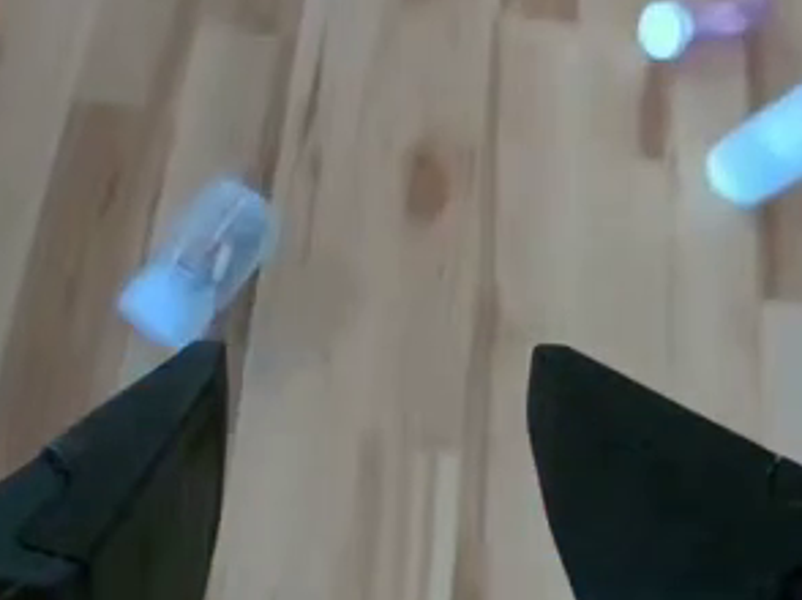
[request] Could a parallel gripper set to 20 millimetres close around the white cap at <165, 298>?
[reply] Nope.
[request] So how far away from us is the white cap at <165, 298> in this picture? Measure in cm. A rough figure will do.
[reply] 31 centimetres.
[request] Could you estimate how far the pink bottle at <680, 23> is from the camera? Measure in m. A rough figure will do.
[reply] 0.41 metres.
